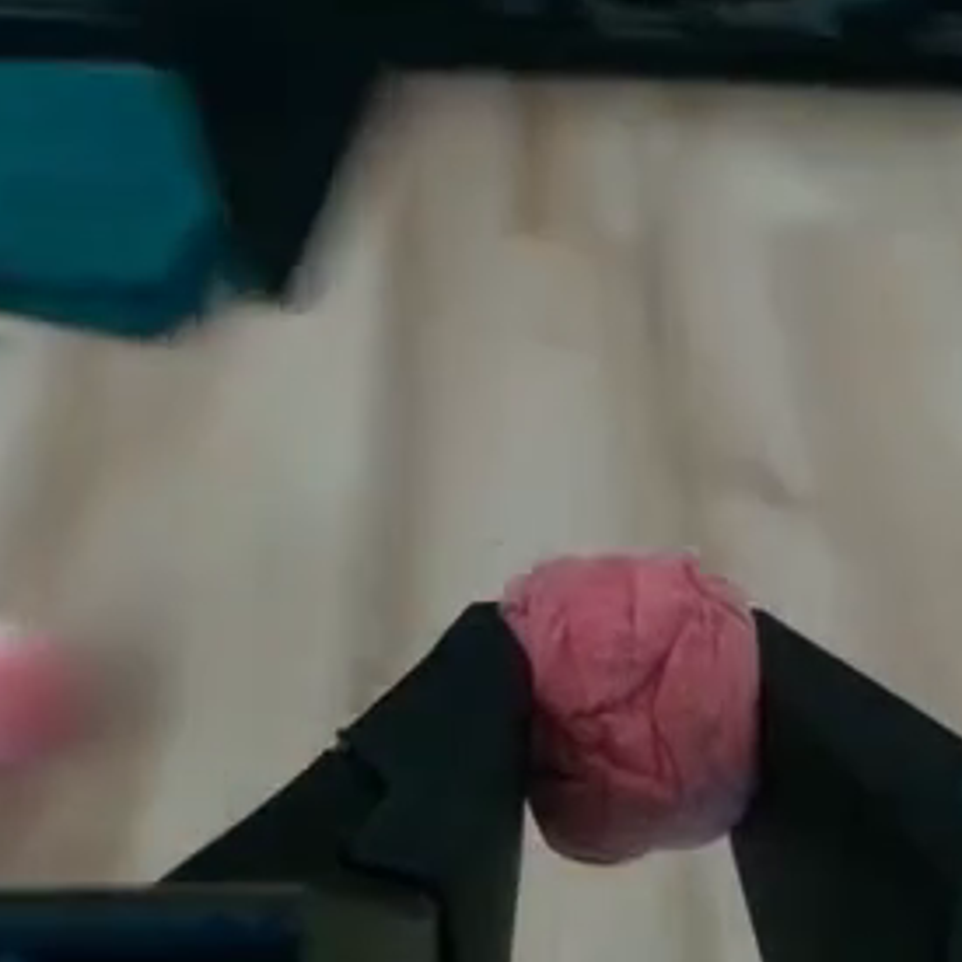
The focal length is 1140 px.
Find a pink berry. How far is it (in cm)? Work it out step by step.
Pixel: (627, 697)
Endpoints: (619, 552), (663, 846)
Size in the image = √((663 − 619)² + (846 − 552)²) = 297 px
True size ≈ 2.4 cm
Depth = focal length × true size / size in the image = 1140 × 2.4 / 297 = 9.2 cm
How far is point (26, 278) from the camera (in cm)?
35.5
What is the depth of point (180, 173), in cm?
39.1
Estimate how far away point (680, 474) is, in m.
0.332
